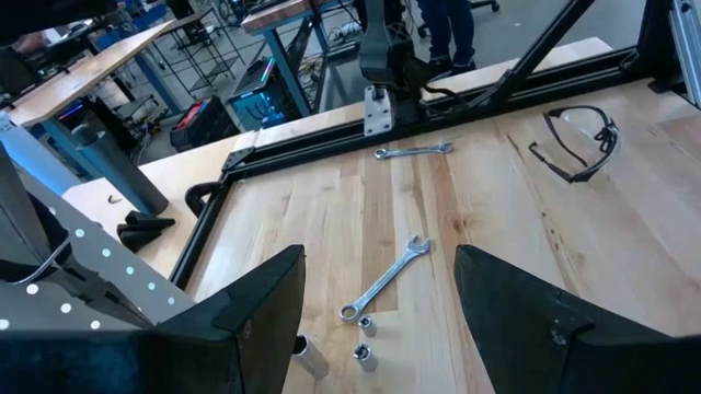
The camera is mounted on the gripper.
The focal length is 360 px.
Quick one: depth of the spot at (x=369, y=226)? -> 19.3 in.
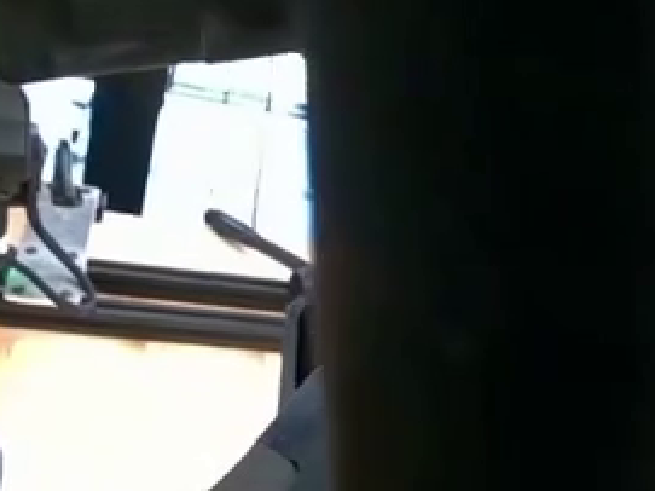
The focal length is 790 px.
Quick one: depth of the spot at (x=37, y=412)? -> 18.8 in.
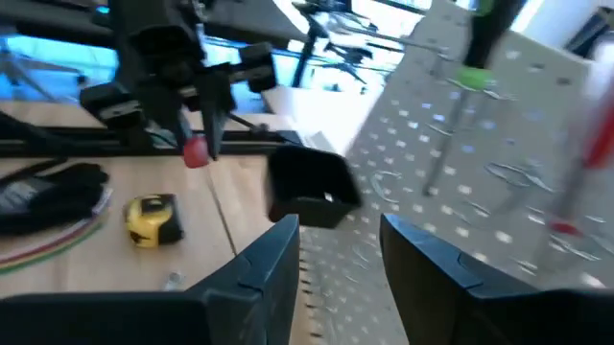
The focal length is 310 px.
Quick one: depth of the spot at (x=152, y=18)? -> 9.6 in.
